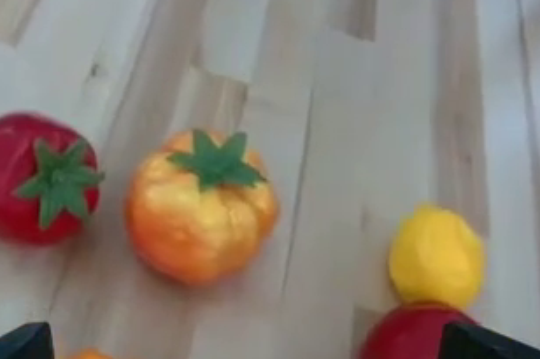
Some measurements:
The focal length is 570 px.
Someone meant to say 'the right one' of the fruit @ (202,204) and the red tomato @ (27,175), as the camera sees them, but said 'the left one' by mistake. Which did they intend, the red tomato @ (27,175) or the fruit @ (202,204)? the fruit
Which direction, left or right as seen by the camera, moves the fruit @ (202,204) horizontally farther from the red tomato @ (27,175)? right
